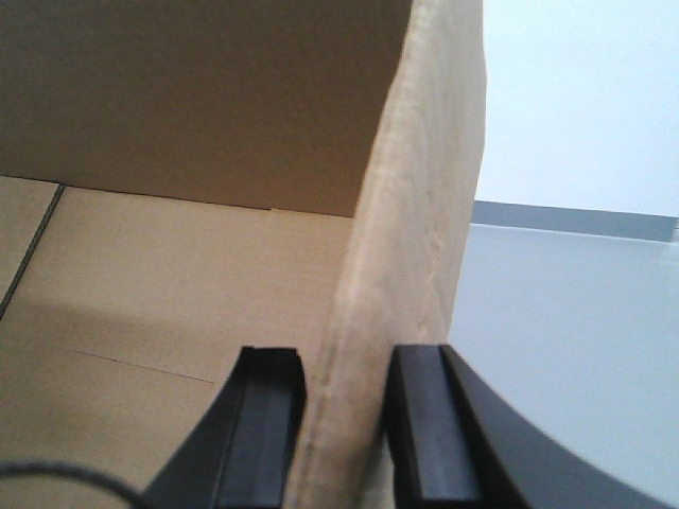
farther one between the spot at (x=201, y=152) and the spot at (x=61, y=320): the spot at (x=61, y=320)
estimated depth of the box at pixel (x=159, y=296): 35.9cm
lens-to-spot at (x=226, y=320) distance: 34.3cm
the spot at (x=462, y=440) vs the spot at (x=34, y=208) closest: the spot at (x=462, y=440)
lens-to-spot at (x=50, y=222) distance: 40.4cm
the spot at (x=145, y=171) z distance from camera: 36.0cm
